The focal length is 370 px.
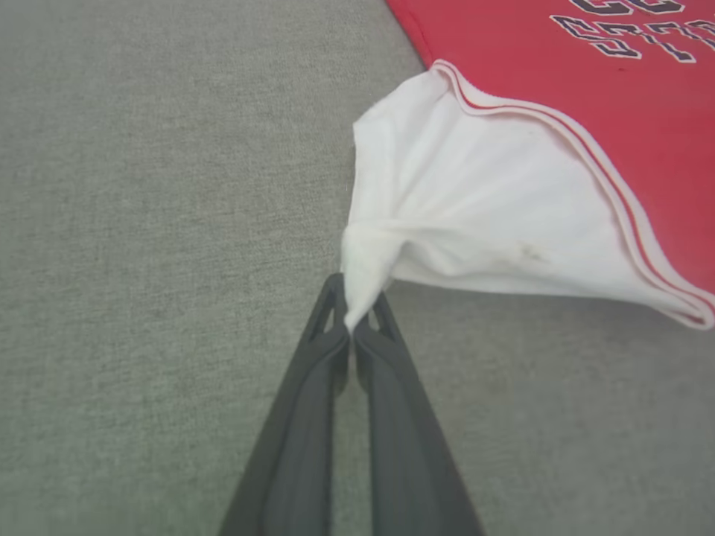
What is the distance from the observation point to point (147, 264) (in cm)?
14.7

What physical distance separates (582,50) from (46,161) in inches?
11.76

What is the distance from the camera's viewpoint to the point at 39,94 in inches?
7.64

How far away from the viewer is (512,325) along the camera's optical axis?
141mm

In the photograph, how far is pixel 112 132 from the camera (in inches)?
7.01

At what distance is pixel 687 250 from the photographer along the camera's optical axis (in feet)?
0.46

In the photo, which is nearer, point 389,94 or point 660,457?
point 660,457

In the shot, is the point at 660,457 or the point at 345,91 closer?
the point at 660,457

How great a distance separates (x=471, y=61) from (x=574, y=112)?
0.06m

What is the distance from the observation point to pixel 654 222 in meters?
0.14

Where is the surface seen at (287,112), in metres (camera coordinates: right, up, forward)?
(-0.036, 0.080, 0.184)

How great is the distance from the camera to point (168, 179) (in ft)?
0.54

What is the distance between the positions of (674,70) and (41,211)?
1.132ft

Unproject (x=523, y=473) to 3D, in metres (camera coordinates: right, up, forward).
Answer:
(0.057, -0.071, 0.124)

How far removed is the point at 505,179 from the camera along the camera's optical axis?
145 mm

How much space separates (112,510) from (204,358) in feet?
0.17

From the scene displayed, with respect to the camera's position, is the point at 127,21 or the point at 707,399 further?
the point at 127,21

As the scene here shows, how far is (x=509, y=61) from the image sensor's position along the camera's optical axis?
0.654 ft

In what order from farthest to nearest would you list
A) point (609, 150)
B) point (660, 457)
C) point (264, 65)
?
1. point (264, 65)
2. point (609, 150)
3. point (660, 457)

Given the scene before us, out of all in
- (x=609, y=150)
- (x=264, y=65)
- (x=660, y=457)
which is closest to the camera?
(x=660, y=457)

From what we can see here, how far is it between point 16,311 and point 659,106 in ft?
1.04

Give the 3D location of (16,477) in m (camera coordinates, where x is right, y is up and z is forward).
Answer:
(-0.113, -0.069, 0.118)

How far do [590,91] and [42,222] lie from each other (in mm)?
275
